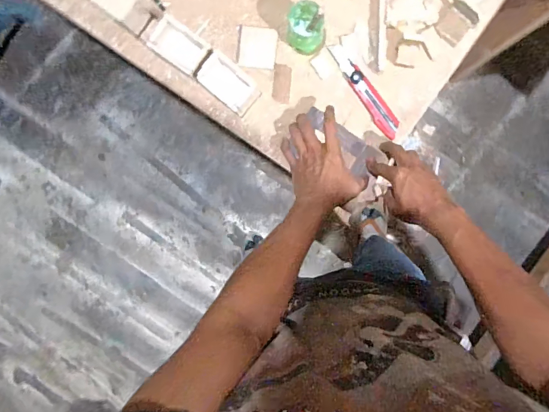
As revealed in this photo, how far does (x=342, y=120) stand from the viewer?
66.0 cm

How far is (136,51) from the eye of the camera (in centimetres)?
66.2

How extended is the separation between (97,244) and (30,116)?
0.544 metres

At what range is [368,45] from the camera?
64.7 centimetres

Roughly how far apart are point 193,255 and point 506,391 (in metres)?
1.327

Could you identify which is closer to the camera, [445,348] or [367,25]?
[445,348]

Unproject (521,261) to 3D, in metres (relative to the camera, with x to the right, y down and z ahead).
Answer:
(1.044, 0.232, 1.553)

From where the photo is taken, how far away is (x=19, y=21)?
1.429 m

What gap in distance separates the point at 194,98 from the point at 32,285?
1243 mm

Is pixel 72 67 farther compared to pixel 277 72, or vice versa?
pixel 72 67

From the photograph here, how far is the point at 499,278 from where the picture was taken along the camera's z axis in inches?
16.88

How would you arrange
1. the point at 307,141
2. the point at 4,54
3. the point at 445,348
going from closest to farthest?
the point at 445,348 < the point at 307,141 < the point at 4,54

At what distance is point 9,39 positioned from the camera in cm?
144.9

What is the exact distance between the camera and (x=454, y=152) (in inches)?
58.25

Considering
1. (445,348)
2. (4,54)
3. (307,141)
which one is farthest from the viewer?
(4,54)

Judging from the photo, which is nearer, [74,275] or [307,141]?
[307,141]

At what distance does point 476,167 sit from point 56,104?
165.5 centimetres

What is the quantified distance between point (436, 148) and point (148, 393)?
1.416 meters

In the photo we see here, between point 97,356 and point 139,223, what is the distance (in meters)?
0.554

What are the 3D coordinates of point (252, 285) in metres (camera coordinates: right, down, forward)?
(-0.024, 0.090, 0.435)

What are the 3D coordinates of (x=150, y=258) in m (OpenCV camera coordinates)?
(-0.479, 0.204, 1.517)

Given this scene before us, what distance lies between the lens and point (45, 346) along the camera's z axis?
152.5 centimetres

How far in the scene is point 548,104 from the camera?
1518 millimetres
